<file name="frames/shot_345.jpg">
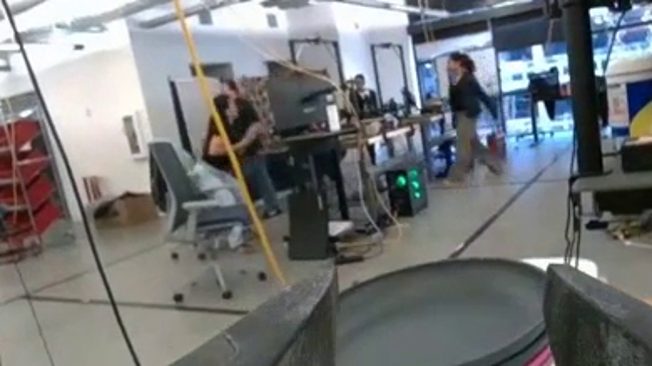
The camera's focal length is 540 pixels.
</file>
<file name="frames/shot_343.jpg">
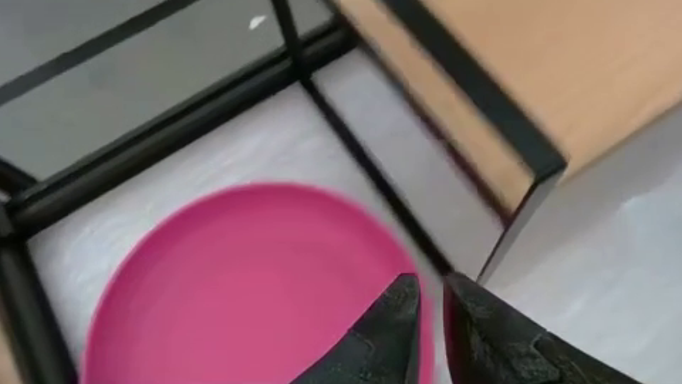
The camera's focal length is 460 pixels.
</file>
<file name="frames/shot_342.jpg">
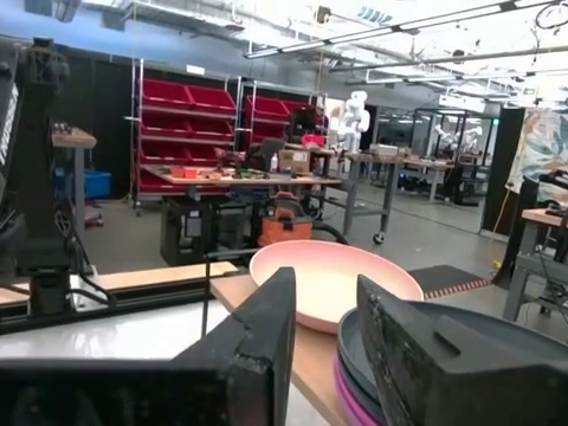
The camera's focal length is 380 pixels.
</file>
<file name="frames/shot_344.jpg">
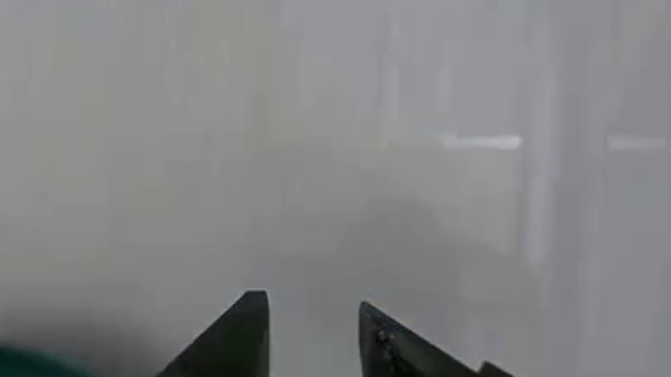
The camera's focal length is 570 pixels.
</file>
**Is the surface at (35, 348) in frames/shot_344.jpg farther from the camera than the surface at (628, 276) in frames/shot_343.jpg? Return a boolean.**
false

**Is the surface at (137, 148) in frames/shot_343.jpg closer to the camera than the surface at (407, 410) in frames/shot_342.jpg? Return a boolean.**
false

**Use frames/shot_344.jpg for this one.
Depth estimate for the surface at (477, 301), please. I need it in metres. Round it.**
around 0.2 m

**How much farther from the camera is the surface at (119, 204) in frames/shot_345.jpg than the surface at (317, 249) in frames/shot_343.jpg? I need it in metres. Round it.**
5.5 m

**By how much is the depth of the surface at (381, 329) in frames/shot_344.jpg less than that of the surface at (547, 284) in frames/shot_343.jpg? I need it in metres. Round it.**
0.2 m

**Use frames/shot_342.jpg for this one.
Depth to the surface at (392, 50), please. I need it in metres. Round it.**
around 5.3 m

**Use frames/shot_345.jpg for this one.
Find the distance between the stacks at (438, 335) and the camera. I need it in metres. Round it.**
around 0.4 m

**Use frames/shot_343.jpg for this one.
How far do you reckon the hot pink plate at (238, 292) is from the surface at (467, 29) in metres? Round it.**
around 0.2 m

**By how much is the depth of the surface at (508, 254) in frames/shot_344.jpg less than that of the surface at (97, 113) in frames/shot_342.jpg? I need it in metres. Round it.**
3.7 m

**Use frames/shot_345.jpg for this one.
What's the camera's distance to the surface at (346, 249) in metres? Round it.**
around 4.1 m

